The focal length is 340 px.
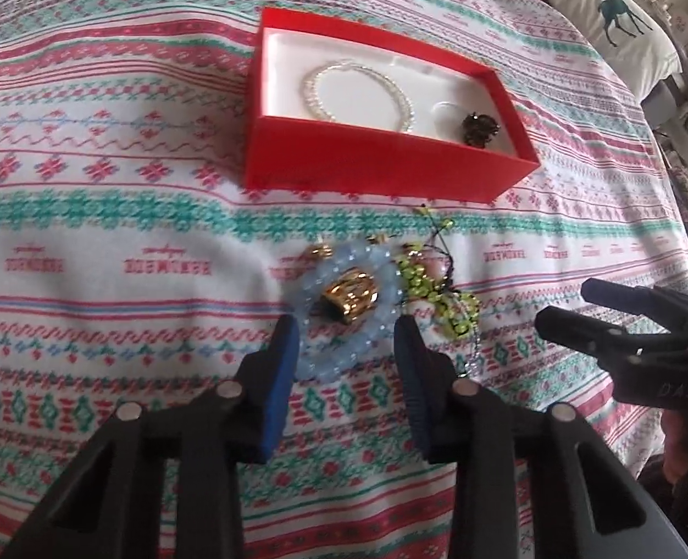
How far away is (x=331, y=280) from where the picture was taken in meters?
0.174

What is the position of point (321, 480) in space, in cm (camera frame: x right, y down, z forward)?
(-1.0, 9.2, 13.4)

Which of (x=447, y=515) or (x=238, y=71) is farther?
(x=238, y=71)

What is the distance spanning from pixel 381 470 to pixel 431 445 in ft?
0.311

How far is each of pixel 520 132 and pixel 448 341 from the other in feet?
0.497

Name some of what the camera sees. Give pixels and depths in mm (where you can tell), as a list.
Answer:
- gold ring (350, 301)
- pearl bracelet (359, 89)
- red box (381, 159): 165 mm
- dark hair clip (480, 128): 190 mm
- pale blue bead bracelet (342, 363)
- deer-print pillow (617, 16)

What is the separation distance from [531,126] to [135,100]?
354 millimetres

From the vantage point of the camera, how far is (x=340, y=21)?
0.533 feet

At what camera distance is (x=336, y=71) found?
173mm

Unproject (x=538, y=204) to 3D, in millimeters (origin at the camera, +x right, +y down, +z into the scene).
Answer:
(172, -62, 258)

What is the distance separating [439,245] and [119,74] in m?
0.228

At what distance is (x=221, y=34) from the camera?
17.8 cm

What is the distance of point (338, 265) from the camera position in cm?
17.8

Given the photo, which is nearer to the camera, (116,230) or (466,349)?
(116,230)

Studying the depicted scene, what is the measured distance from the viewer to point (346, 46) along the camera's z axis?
0.575 feet

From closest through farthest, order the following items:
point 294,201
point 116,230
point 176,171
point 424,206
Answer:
point 116,230
point 176,171
point 294,201
point 424,206

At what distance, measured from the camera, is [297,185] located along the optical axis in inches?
7.09

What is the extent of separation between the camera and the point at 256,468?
0.406 feet
